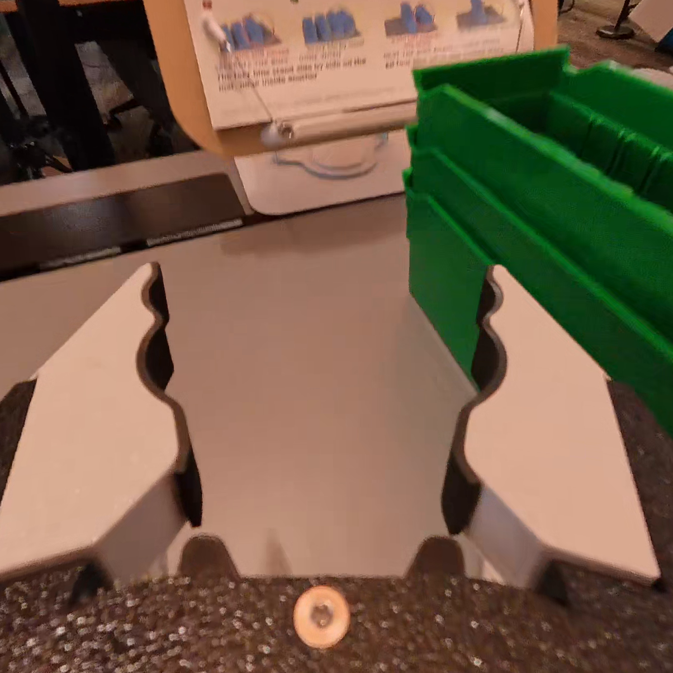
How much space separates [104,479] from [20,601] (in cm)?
1.7

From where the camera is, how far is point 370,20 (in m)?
0.33

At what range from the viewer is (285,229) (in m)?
0.42

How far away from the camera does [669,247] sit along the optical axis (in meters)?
0.14

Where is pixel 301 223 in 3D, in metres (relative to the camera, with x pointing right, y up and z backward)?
(-0.036, 0.112, -0.427)

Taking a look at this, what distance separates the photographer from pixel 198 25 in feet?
0.98

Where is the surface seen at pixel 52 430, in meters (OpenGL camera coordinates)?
(-0.049, -0.015, -0.077)

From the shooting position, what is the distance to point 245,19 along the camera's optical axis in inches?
12.09

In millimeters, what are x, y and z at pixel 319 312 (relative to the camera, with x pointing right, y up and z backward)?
(-15, 21, -349)

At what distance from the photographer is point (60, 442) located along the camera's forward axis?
0.245ft

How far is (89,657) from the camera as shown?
48mm

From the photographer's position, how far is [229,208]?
446 mm

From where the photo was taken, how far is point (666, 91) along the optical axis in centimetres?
21.7
